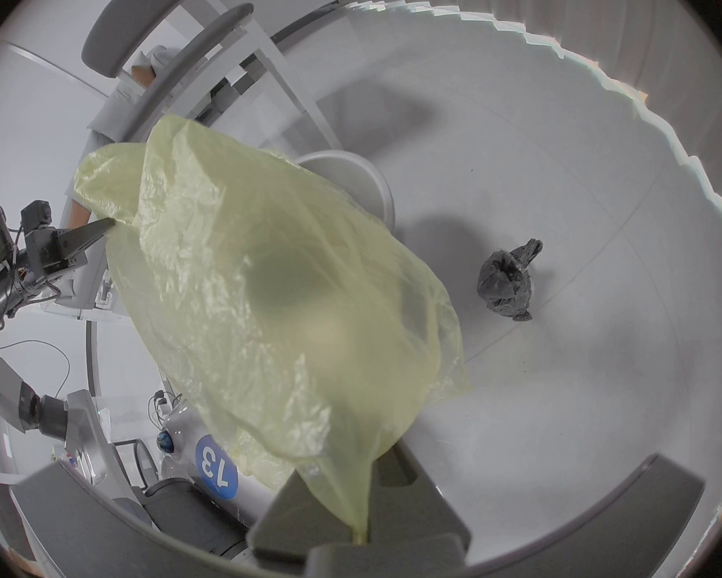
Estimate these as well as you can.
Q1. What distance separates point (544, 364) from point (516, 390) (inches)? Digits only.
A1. 2.7

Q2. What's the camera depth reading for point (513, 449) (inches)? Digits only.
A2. 11.5

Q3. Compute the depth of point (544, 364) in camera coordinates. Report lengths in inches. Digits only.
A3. 12.1

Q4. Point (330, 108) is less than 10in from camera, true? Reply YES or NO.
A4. NO

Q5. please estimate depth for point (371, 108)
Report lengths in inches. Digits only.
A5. 22.2

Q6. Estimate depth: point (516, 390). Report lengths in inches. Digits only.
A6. 12.5

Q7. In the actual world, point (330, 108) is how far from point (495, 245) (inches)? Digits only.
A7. 28.2

